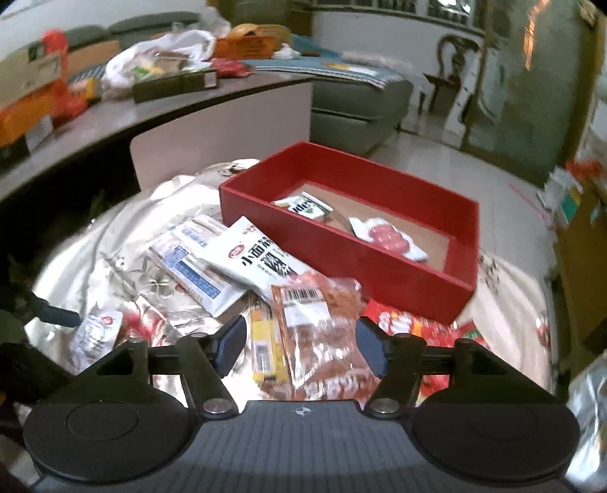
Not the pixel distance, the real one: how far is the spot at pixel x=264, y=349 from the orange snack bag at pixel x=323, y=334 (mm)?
55
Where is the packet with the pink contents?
It is inside the large open red box.
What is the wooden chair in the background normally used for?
It is normally used for sitting on.
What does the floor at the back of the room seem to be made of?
The floor seems to be made of shiny, light-coloured tiles.
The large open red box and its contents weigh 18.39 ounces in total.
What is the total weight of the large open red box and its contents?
18.39 ounces
